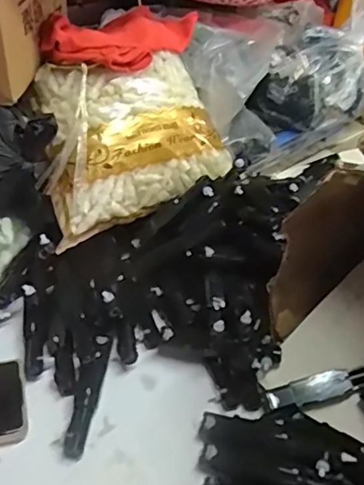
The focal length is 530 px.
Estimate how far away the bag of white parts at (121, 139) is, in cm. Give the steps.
Opposite edges: (46, 192), (211, 119)
Real size: about 20.7 cm
Size in the image = sqrt((211 - 46)^2 + (192 - 119)^2) = 180 px
Depth = focal length * real size / size in the image = 530 * 20.7 / 180 = 61.0 cm
